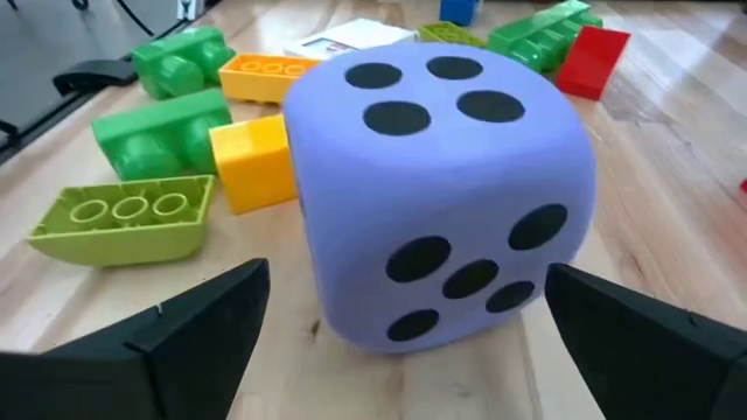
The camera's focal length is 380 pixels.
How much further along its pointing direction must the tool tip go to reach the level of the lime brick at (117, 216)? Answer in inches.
approximately 1.8 inches

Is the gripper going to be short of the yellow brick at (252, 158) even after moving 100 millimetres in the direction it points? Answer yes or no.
no

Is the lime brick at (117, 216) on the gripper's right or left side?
left

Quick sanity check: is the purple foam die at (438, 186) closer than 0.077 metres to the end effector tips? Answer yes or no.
yes

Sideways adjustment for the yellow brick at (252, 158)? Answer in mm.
63 millimetres to the left

